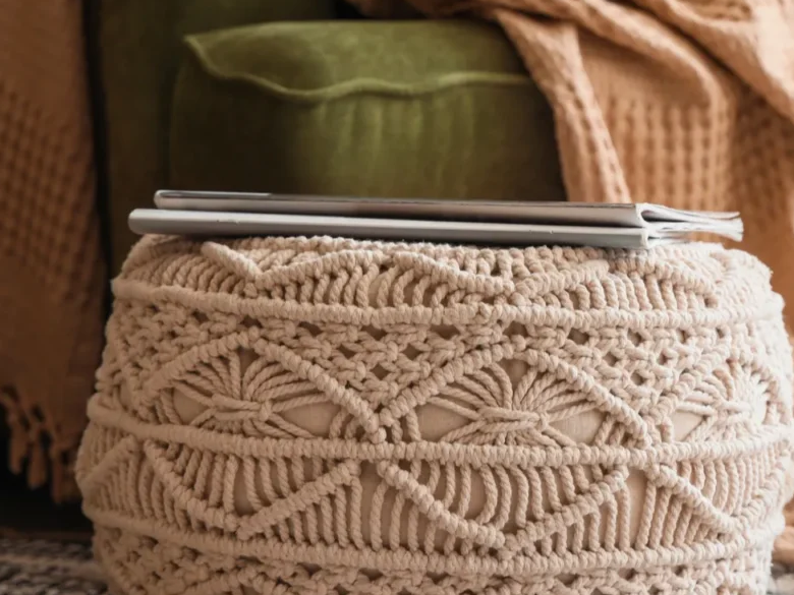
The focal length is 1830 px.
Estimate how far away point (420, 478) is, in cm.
93.4
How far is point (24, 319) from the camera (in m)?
1.35
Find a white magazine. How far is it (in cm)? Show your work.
Position in the image: (428, 223)
Opposite edges: (130, 217), (740, 228)
Apparent size = sqrt((740 - 130)^2 + (228 - 217)^2) = 610 px
Real size ≈ 33.0 cm
Depth = focal length * real size / apparent size = 1830 * 33.0 / 610 = 99.0 cm
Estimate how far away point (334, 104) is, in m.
1.15
